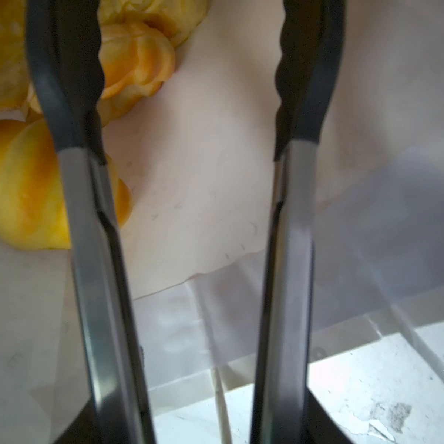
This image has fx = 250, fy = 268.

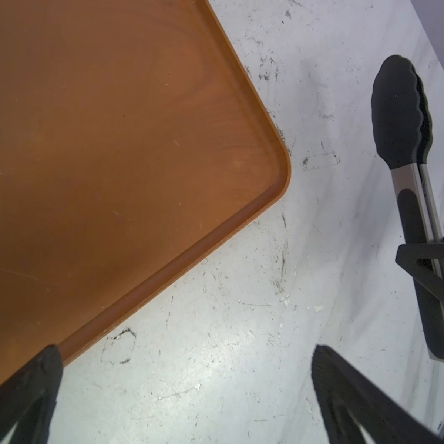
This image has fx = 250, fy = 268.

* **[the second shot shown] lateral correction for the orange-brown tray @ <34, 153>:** 3.9 inches to the left
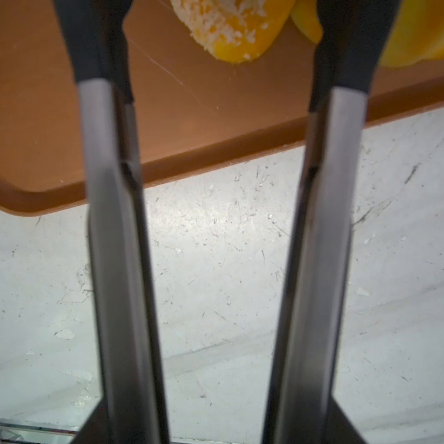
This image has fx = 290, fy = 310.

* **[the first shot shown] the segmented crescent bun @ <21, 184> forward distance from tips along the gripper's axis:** 2.8 inches
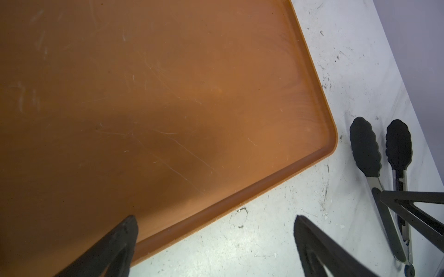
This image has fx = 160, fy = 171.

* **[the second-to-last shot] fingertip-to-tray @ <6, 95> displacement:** 4.4 inches to the left, 2.3 inches up and 4.2 inches forward
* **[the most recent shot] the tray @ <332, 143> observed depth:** 9.5 inches
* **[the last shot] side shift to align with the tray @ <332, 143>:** 7.1 inches to the right
